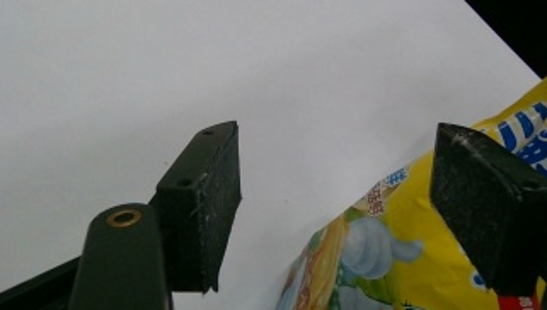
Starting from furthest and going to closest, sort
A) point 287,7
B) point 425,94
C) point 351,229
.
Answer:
point 425,94 > point 287,7 > point 351,229

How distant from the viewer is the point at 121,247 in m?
0.063

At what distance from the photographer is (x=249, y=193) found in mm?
234

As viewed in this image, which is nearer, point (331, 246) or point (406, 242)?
point (406, 242)

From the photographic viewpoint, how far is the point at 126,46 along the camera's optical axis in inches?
9.76

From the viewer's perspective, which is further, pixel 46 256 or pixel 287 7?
pixel 287 7

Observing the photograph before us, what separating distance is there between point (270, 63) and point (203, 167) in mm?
230

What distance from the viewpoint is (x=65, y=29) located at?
235 millimetres

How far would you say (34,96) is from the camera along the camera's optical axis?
8.22 inches

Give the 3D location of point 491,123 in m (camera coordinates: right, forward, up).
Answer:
(0.089, 0.144, 0.013)

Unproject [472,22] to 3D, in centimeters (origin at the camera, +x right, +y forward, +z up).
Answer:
(28.2, 49.8, 18.7)

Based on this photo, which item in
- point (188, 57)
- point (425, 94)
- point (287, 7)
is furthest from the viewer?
point (425, 94)

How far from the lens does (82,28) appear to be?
0.241 metres

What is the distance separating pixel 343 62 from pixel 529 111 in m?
0.216

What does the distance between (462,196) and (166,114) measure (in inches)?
7.51

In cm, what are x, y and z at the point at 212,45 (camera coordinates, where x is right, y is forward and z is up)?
(-4.6, 28.0, 8.3)

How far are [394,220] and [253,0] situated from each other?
0.250m

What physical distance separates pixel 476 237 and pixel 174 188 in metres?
0.065

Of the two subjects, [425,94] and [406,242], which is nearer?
[406,242]

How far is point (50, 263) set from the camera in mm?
176

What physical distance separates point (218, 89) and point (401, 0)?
0.993ft

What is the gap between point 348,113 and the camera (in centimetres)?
30.7

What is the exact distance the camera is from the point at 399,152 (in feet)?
1.019
